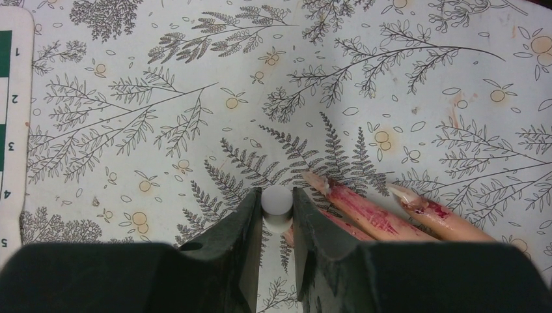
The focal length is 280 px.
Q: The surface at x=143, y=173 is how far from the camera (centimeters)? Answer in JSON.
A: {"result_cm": 20.6}
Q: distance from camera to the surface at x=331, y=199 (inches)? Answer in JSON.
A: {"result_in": 7.0}
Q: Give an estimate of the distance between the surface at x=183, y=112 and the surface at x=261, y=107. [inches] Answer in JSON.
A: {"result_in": 2.3}
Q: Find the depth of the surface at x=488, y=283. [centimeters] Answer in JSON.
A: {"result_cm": 3.0}
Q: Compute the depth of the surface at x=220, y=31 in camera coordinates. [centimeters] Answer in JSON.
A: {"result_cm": 20.4}
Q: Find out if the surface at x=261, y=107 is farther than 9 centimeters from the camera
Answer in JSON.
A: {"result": true}
